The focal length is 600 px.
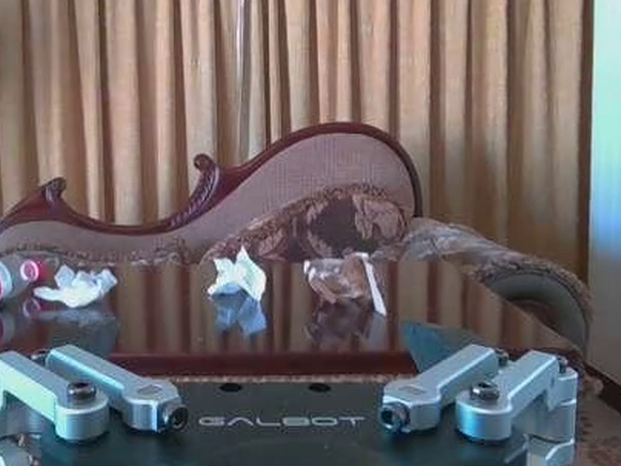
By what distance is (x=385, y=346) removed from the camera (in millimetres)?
699

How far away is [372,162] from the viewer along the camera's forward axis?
2.244 meters

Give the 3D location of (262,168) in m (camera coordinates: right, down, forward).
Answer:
(-0.185, -0.245, 2.258)

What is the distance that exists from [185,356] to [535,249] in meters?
2.585

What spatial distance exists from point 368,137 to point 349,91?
0.627 m

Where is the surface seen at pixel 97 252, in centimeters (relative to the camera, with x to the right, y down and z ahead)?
(-75.4, 7.2, 206.7)

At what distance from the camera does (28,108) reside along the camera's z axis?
2.639 metres

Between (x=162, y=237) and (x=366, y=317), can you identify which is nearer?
(x=366, y=317)

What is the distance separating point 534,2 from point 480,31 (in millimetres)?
274

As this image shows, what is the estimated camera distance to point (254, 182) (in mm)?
2247

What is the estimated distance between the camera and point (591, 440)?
2129 mm

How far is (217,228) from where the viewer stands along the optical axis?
2.210 metres

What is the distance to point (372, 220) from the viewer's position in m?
2.023

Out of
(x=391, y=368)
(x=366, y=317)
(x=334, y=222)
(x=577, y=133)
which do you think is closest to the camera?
(x=391, y=368)

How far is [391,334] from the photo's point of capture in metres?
0.736

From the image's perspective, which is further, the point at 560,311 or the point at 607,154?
the point at 607,154

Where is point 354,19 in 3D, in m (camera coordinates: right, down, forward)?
(0.201, -0.993, 2.772)

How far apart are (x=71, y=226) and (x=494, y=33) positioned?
2065 millimetres

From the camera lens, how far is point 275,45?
272.5cm

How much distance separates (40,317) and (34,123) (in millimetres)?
2202

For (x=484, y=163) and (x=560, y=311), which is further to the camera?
(x=484, y=163)

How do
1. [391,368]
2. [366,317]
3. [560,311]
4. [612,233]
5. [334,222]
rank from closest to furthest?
[391,368] → [366,317] → [560,311] → [334,222] → [612,233]

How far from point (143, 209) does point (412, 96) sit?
136.0 centimetres
